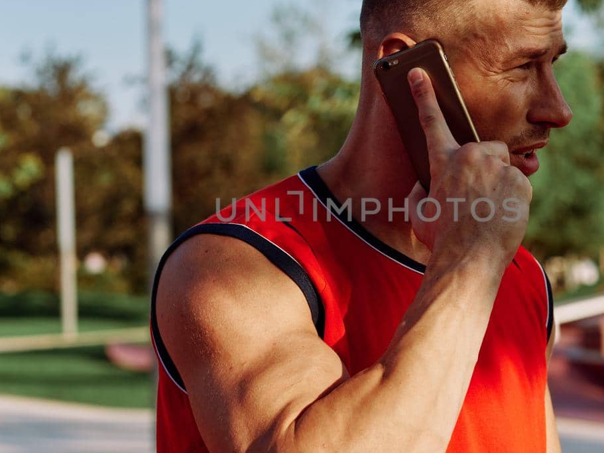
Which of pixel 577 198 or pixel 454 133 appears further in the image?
pixel 577 198

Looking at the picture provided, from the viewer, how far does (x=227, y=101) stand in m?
36.0

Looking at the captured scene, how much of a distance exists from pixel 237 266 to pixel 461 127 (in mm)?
398

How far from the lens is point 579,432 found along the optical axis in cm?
1178

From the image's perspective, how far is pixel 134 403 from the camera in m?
15.1

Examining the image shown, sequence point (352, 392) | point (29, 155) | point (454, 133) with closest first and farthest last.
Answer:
point (352, 392) → point (454, 133) → point (29, 155)

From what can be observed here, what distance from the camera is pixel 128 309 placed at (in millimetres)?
31663

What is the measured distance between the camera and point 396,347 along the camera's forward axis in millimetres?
1342

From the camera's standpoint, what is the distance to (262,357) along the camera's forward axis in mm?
1403

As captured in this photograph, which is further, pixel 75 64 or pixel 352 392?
pixel 75 64

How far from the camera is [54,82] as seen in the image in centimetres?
3685

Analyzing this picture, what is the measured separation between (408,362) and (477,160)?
315mm

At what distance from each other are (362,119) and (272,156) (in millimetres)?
47171

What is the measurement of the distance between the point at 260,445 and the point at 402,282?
0.43 meters

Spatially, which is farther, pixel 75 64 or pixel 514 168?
pixel 75 64

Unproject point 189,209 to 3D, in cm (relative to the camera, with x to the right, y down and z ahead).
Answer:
(-365, -57, 3574)

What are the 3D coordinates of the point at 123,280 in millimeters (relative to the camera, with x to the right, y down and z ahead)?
(-6177, 1883, 38159)

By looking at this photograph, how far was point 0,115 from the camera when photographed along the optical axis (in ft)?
119

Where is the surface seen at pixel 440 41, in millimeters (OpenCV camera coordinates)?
(209, -279, 1620)

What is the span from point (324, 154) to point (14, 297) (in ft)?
35.6

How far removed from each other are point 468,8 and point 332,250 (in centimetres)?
42

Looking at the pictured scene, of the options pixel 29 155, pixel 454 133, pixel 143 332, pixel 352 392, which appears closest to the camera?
pixel 352 392

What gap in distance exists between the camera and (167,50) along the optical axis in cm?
3534
